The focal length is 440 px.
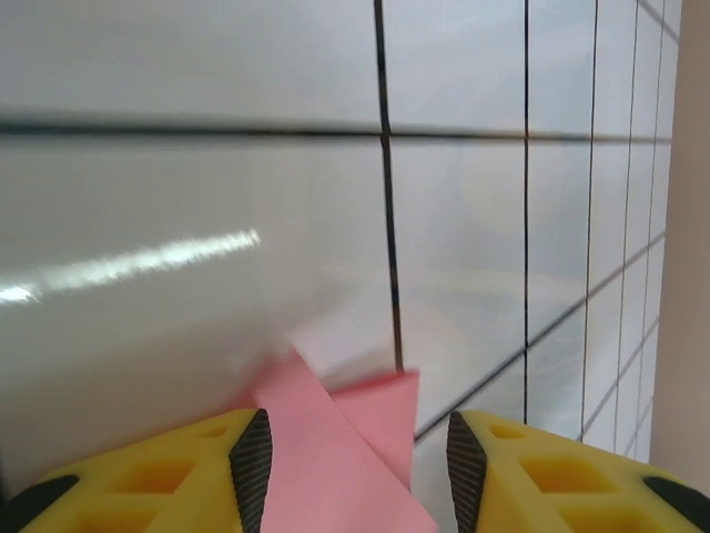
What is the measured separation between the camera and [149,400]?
0.268 ft

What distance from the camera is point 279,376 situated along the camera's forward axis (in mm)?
104

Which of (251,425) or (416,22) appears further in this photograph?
(416,22)

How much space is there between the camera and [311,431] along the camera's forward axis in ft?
0.371

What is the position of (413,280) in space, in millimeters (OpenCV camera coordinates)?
(19, 4, 140)

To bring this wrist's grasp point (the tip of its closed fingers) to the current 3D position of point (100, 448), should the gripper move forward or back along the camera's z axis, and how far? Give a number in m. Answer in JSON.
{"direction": "back", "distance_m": 0.018}

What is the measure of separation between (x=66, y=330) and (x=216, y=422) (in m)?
0.031

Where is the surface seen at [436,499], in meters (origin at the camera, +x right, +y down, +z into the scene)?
(0.031, 0.086, 0.164)

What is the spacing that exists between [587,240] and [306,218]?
0.232 metres

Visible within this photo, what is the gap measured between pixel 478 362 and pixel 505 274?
4.0 cm

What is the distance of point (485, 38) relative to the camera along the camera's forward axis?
0.161 m

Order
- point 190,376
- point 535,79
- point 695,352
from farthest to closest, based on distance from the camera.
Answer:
point 695,352 → point 535,79 → point 190,376

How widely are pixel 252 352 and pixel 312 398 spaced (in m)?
0.024

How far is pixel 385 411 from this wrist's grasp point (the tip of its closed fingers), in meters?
0.043

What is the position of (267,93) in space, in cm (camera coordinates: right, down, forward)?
(-1.8, -3.8, 9.5)

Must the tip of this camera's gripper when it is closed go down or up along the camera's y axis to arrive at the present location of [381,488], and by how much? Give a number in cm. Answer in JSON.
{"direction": "down", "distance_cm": 3.5}

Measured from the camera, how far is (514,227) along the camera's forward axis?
193mm

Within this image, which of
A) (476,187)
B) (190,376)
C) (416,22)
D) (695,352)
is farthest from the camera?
(695,352)

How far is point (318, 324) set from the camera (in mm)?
112

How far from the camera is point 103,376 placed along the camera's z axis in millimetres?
76

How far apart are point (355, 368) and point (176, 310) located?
56 mm

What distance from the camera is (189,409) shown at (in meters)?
0.088

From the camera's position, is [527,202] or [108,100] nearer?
[108,100]

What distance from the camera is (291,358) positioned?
10.6 cm

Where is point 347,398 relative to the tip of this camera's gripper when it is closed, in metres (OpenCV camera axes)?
(-0.003, 0.001, 0.027)

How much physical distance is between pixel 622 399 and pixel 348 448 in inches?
14.79
